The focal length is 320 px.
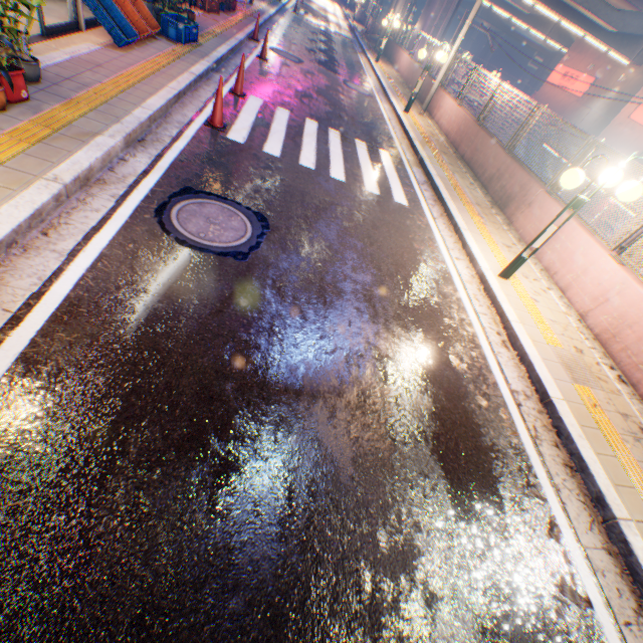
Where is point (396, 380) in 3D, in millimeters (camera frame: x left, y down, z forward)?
(-864, 679, 3713)

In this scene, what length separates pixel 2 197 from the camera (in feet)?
10.3

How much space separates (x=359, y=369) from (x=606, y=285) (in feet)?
17.2

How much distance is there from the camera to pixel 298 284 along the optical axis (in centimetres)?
419

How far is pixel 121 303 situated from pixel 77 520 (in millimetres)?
1826

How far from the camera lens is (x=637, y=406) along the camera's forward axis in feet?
15.7

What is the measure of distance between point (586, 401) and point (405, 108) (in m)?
13.0

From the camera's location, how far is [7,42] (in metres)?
3.53

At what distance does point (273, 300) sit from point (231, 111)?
5830mm

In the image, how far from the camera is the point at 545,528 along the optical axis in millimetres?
3139

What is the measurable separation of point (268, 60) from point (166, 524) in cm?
1417

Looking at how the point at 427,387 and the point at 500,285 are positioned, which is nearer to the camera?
the point at 427,387

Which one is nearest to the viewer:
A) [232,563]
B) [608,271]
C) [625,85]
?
[232,563]

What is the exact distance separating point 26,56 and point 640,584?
8.84m

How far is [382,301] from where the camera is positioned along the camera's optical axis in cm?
460

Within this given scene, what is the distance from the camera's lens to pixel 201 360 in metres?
3.00

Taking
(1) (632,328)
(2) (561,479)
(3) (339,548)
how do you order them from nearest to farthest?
(3) (339,548) → (2) (561,479) → (1) (632,328)

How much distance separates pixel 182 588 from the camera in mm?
1969

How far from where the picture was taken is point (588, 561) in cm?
308

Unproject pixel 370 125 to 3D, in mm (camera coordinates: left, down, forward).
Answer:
(-1639, -6606, 10812)

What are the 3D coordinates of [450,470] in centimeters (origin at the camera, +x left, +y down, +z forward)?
(-128, 148, 319)

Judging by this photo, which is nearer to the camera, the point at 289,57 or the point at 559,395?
the point at 559,395

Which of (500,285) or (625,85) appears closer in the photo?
(500,285)
